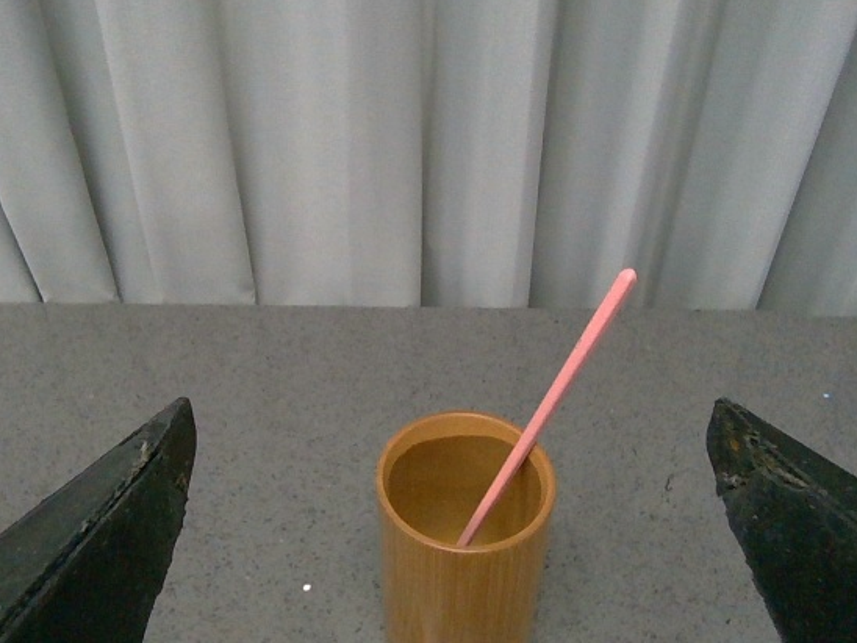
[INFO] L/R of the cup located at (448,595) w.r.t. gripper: Right
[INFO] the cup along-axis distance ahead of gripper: 90 mm
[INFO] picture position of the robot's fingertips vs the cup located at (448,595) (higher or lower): Higher
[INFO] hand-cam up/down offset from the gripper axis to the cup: Down by 189 mm
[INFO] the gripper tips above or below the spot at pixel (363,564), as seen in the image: Above
